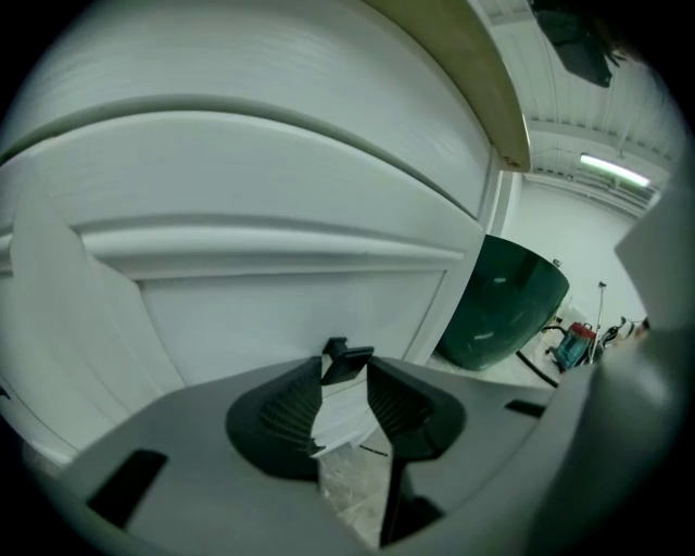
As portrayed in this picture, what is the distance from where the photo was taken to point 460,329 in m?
0.68

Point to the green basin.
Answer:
[505, 304]

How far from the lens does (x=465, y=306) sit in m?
0.63

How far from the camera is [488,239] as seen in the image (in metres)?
0.42

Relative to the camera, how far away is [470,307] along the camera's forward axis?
61.5cm

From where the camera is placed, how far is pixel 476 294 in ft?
1.89

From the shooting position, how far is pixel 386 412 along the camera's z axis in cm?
7.2

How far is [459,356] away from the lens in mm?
721

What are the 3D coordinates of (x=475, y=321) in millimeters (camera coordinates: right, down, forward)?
(577, 198, 621)

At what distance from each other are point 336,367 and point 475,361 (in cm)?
96.8

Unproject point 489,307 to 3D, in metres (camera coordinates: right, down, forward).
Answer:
(0.593, 0.124, 0.557)

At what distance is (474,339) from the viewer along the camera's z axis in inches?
25.43
